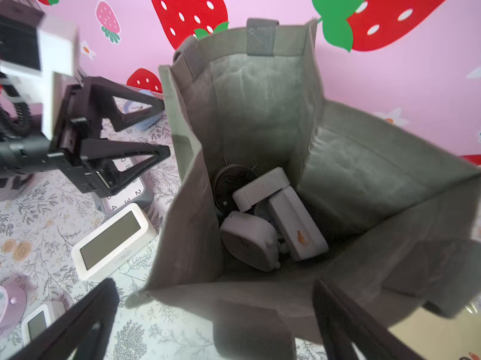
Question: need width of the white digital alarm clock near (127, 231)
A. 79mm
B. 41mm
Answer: A

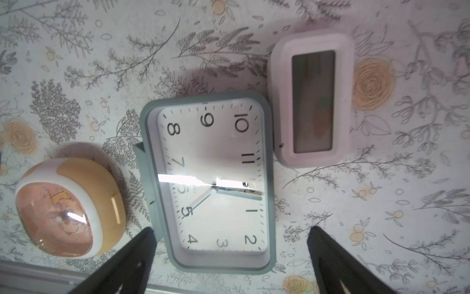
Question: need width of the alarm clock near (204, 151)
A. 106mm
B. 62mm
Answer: A

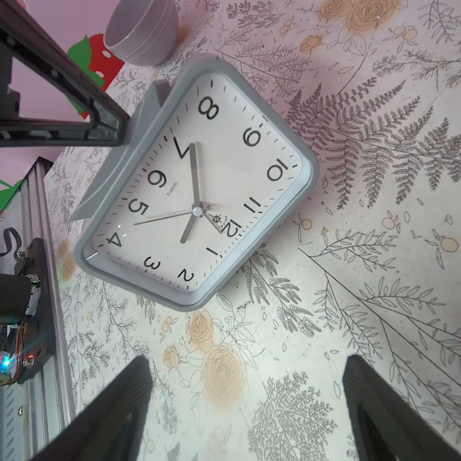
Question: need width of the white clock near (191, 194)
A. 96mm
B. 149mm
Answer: A

